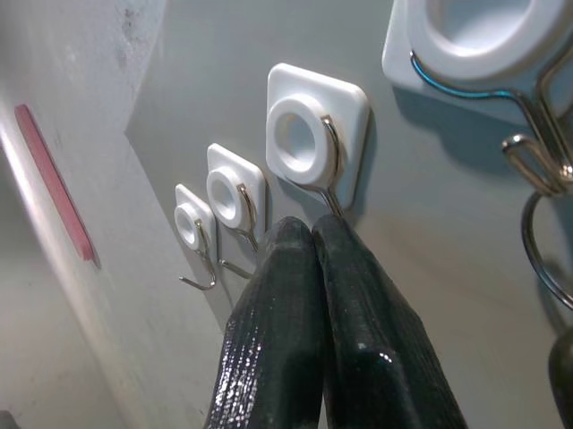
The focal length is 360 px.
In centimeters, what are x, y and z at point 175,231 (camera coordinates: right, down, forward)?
(-7.8, 1.2, 25.6)

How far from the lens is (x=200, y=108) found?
0.544ft

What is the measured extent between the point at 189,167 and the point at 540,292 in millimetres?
165

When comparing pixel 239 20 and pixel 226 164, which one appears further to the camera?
pixel 226 164

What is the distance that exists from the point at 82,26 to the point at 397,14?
9.86 inches

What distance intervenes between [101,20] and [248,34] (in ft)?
0.49

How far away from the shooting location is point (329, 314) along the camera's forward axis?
6.6 centimetres

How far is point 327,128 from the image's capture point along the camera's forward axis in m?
0.10

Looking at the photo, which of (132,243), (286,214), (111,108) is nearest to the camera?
(286,214)

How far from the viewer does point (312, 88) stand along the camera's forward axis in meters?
0.11

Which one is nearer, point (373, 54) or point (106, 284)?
point (373, 54)

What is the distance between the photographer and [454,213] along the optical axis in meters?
0.09

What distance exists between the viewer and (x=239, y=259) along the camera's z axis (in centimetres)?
19.8

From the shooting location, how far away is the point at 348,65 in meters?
0.10

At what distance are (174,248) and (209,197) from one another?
0.390 ft

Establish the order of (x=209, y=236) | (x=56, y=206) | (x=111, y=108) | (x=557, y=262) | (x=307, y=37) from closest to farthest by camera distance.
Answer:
(x=557, y=262), (x=307, y=37), (x=209, y=236), (x=111, y=108), (x=56, y=206)

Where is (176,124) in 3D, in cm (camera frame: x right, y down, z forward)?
(-5.7, -4.7, 19.0)

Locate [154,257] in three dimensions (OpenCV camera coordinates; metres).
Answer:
(-0.120, 0.040, 0.331)

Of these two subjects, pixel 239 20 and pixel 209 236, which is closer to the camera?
pixel 239 20

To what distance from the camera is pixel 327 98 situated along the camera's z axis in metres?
0.10

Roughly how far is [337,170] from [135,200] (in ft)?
0.79

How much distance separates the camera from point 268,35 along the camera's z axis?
117 millimetres

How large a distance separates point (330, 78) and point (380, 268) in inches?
2.32
